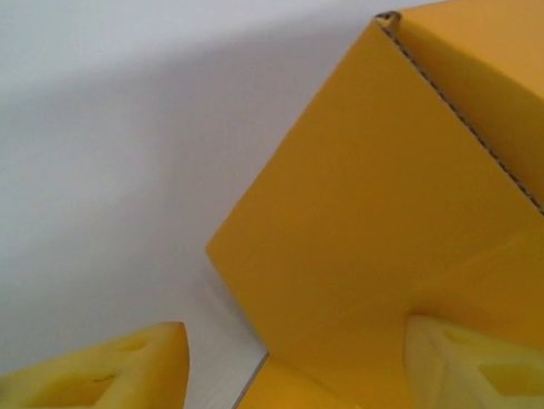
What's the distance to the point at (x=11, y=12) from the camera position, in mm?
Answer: 175 mm
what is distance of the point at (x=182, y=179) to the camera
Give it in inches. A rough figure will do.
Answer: 7 in
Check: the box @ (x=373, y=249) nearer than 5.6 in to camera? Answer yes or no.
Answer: yes
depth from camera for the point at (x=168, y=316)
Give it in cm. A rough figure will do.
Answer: 14 cm
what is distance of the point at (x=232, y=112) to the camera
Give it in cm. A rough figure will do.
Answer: 20 cm
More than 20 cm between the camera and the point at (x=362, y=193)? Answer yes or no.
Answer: no
